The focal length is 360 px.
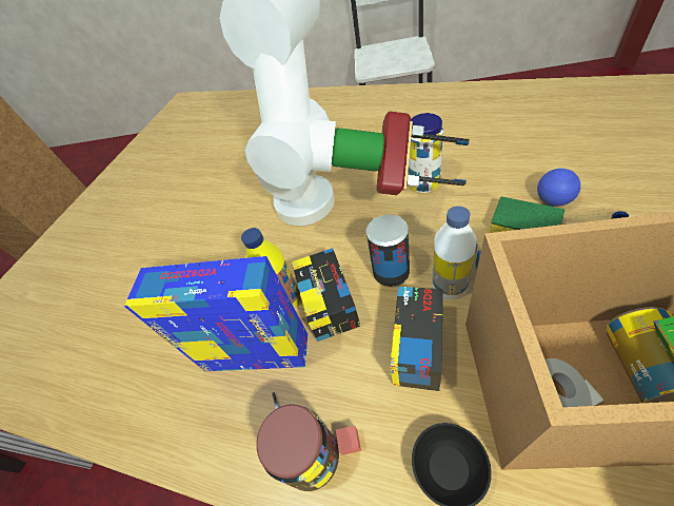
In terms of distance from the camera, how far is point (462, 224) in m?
0.483

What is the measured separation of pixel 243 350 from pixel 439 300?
0.295 meters

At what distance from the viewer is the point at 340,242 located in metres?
0.727

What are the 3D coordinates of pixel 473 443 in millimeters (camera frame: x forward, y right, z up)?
(453, 170, -238)

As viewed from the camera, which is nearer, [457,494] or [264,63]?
[457,494]

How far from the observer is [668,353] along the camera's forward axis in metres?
0.430

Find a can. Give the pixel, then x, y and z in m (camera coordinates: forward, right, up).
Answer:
[645, 352], at (0.445, 0.378, -0.122)

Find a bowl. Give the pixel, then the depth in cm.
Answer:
(451, 465), 46.0 cm

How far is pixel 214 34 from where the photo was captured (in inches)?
96.43

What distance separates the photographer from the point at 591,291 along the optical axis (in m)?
0.477

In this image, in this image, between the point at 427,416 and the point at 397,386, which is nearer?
the point at 427,416

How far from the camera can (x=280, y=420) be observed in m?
0.424

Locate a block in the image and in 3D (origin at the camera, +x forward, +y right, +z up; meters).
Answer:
(348, 440), at (0.478, 0.015, -0.246)

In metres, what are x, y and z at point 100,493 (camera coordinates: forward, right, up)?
(1.353, -0.882, -0.898)

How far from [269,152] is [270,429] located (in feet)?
1.226

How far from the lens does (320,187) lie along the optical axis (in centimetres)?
79.0

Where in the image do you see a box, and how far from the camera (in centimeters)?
[325,295], 57.4 centimeters

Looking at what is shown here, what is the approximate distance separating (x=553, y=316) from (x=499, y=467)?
222 mm

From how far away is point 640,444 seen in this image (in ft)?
1.102

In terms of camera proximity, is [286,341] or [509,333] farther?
[286,341]

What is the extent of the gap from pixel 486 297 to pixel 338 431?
10.29 inches
